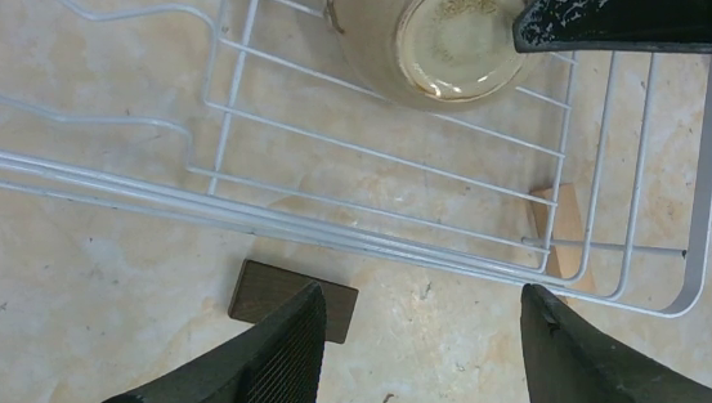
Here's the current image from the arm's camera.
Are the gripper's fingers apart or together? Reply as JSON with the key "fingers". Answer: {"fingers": "apart"}
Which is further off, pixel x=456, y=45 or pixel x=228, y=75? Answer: pixel x=228, y=75
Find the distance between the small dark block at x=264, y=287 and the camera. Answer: approx. 27.9 cm
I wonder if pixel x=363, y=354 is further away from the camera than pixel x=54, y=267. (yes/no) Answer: yes
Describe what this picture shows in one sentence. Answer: A gripper's two black fingers are over a mottled cream surface with a white wire rack, a beige round vessel, a dark object at the top right and two wooden-looking blocks.
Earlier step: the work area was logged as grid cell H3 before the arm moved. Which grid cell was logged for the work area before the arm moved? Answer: Grid cell H3
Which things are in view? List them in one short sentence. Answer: There is a white wire rack, a beige round vessel, a dark object at the top right, a dark block, a light wooden block and two black gripper fingers.
